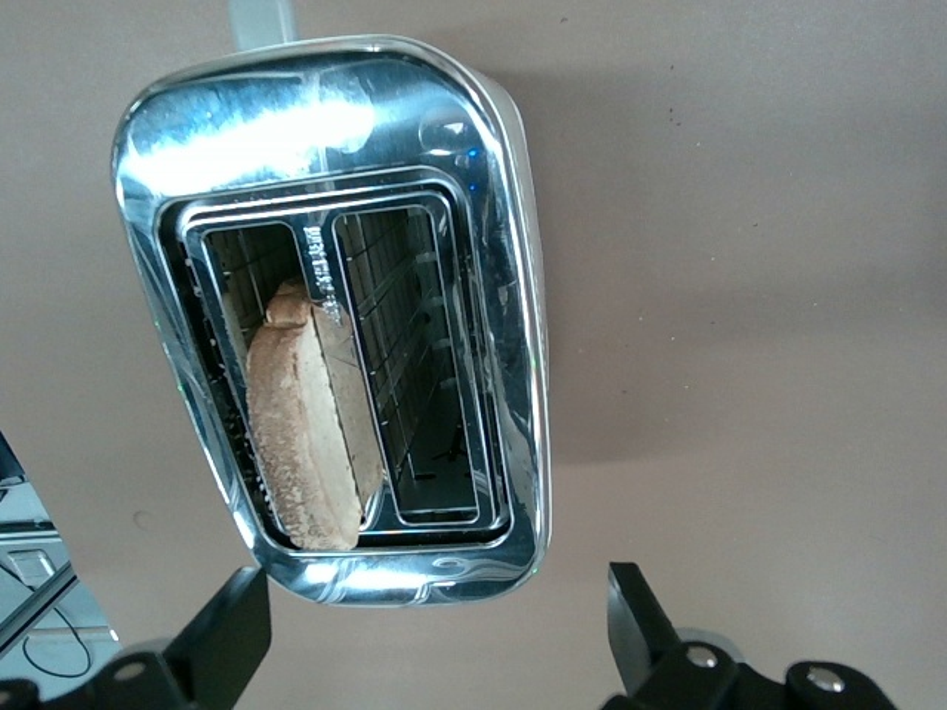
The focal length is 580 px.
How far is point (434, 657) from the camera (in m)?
0.57
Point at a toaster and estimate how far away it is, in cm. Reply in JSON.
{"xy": [349, 170], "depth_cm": 19.6}
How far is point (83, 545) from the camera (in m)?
0.54
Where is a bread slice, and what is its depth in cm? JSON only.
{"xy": [307, 400], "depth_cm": 20.2}
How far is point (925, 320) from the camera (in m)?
0.38
